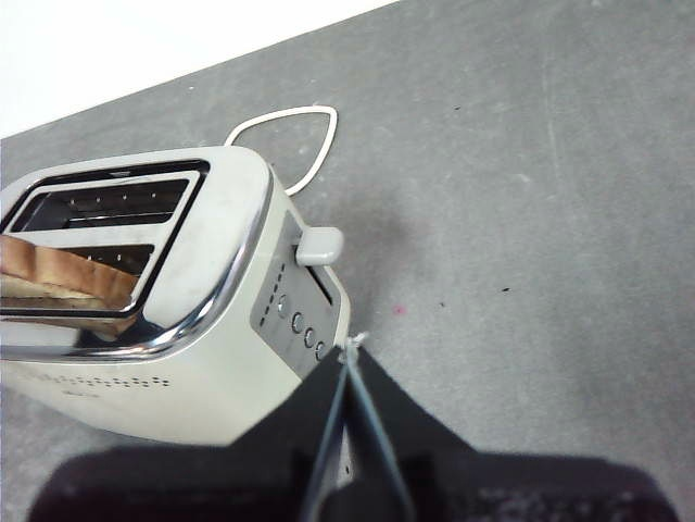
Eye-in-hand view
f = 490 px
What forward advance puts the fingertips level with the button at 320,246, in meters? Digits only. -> 0.177
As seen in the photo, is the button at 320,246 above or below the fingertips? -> above
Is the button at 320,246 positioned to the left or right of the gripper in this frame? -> left
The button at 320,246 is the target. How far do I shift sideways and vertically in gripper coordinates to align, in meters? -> left 0.022, down 0.032
